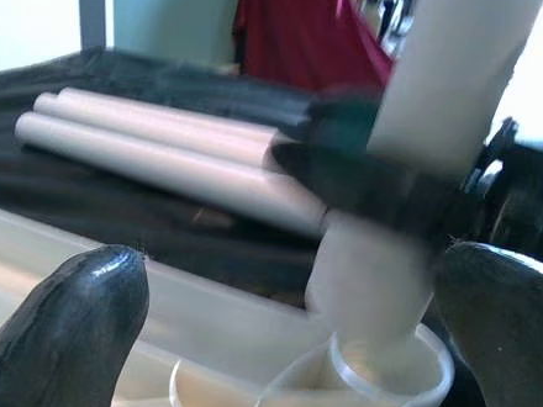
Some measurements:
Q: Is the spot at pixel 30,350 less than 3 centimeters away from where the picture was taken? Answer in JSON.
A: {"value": false}
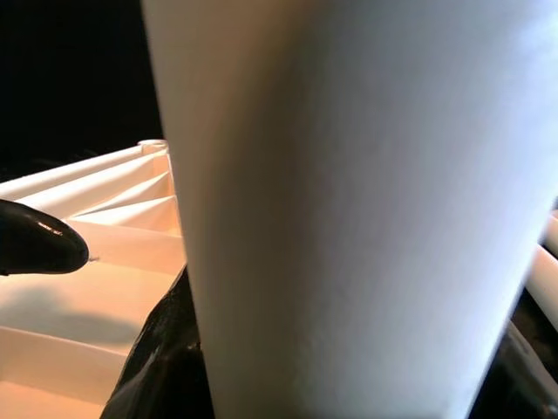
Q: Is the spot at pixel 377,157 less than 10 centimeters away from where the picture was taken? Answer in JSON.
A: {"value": true}
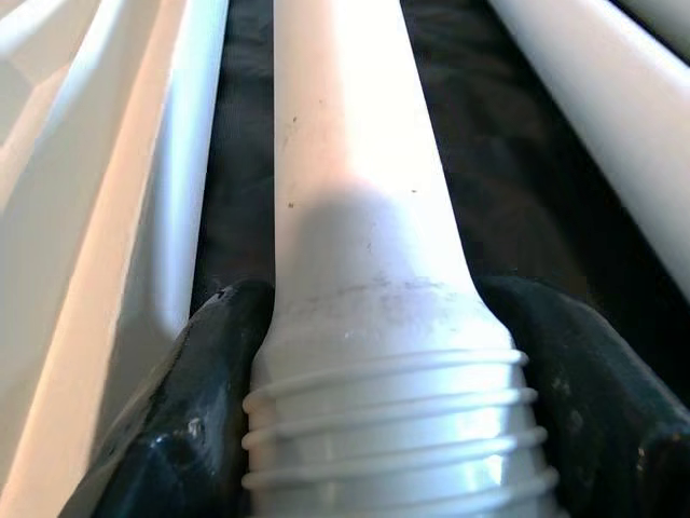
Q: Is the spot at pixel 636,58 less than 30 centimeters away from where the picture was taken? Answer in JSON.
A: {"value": true}
